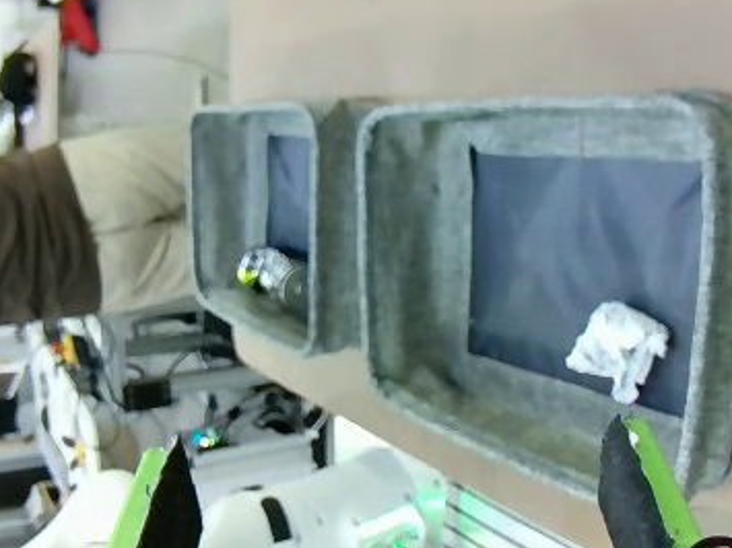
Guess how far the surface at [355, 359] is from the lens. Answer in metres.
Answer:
0.741 metres, roughly.
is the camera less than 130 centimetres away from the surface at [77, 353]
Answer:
No.
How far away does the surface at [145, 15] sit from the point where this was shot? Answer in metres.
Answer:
Estimated at 3.730 metres.
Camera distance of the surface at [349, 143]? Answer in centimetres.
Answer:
Looks like 62.1 centimetres.
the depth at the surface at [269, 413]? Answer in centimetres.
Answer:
Looks like 272.8 centimetres.
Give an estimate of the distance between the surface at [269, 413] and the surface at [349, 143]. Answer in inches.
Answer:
Roughly 87.5 inches.
